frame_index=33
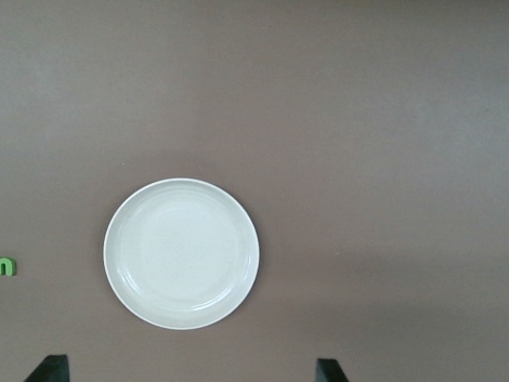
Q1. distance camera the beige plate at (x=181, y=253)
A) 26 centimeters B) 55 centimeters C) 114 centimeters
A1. B) 55 centimeters

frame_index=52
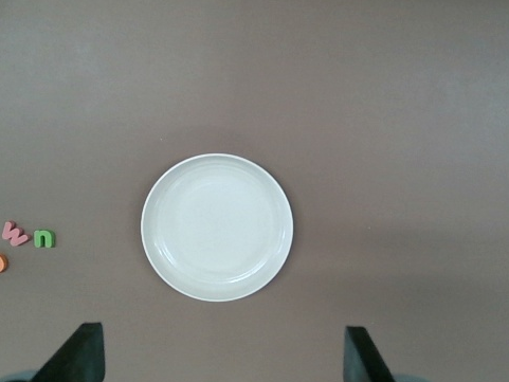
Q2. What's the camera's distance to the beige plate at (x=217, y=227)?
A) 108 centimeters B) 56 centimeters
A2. B) 56 centimeters

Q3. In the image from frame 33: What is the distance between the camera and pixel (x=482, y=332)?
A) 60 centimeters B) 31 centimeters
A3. A) 60 centimeters

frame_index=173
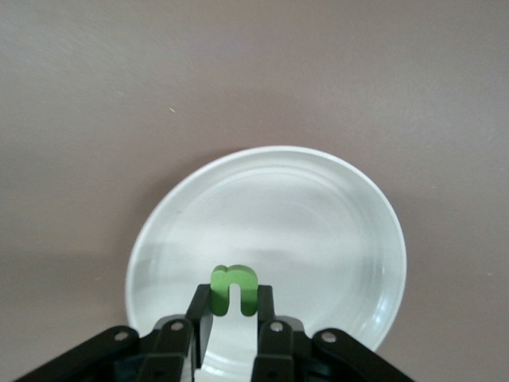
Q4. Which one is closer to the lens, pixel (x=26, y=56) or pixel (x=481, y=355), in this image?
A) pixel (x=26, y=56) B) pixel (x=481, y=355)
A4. A) pixel (x=26, y=56)

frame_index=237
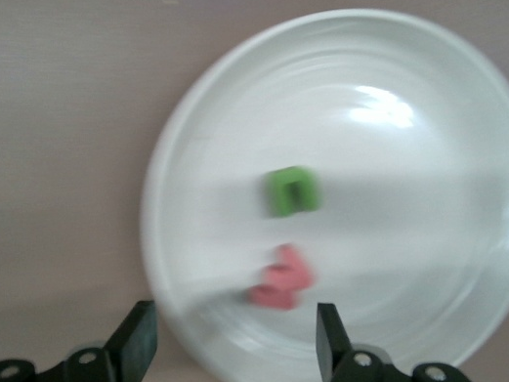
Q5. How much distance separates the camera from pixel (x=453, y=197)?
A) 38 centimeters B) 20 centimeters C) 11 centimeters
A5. B) 20 centimeters

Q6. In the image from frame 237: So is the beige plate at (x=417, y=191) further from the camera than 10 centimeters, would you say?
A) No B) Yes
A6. B) Yes

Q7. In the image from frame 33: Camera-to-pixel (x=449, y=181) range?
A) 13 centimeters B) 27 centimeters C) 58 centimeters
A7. C) 58 centimeters

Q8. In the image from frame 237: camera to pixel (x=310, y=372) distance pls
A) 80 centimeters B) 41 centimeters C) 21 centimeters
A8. C) 21 centimeters

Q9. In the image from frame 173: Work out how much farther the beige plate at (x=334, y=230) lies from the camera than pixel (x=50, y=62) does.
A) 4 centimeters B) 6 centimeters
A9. A) 4 centimeters

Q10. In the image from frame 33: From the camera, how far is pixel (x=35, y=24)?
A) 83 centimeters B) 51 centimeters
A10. B) 51 centimeters

